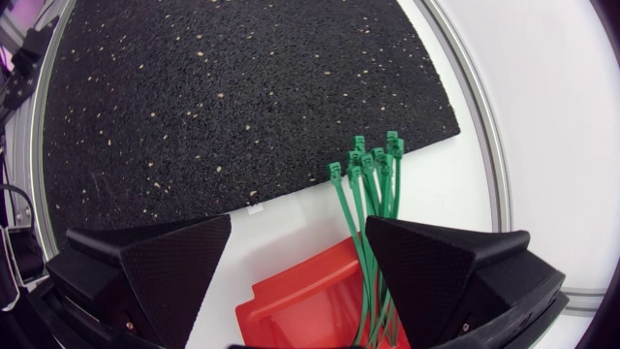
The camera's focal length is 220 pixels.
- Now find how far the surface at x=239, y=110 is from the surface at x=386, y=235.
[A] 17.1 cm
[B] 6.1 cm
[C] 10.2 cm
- A
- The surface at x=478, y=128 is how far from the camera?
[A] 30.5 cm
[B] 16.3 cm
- A
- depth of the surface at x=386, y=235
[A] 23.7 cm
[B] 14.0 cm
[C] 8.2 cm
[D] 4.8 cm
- C
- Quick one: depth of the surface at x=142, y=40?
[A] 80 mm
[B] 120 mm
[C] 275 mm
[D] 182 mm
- D
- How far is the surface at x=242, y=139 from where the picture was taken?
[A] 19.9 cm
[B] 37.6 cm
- A
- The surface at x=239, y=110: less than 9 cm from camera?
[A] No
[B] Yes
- A
